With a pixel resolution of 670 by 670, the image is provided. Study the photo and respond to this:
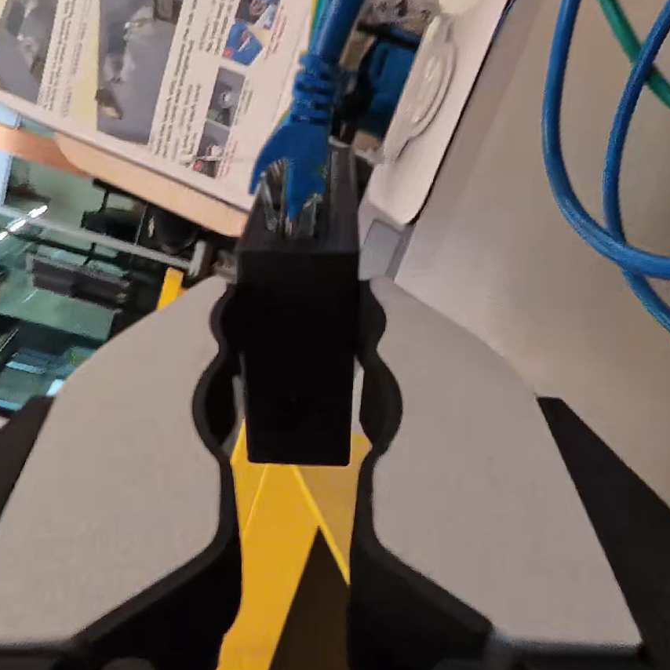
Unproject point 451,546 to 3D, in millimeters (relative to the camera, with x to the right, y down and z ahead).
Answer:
(13, 24, 72)

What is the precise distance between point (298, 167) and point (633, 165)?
237 millimetres

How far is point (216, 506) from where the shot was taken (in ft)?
0.25

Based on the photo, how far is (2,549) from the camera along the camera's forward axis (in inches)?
2.71

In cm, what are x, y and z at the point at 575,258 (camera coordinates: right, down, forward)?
(12.1, -3.9, 32.8)

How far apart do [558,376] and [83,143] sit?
43.4 cm

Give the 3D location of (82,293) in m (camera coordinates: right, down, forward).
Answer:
(-0.789, -0.132, 1.922)

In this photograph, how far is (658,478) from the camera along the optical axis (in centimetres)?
24.6

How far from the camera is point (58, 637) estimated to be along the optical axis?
2.40 inches

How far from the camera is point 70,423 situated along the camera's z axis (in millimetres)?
86

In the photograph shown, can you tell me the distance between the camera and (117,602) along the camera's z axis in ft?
0.21

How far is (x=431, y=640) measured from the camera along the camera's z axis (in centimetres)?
6.9

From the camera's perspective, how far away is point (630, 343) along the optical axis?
277 millimetres

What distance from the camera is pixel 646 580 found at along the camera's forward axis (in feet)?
0.23
